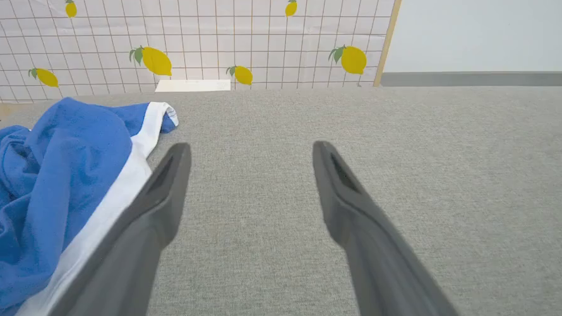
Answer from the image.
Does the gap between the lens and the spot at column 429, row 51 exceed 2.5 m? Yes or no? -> no
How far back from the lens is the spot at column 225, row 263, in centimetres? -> approximately 21.6 cm
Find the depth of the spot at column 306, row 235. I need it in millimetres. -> approximately 239 mm
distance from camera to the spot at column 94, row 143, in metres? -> approximately 0.237 m
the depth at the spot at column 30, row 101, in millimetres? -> approximately 862 mm
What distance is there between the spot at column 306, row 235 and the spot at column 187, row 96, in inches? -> approximately 10.3 in
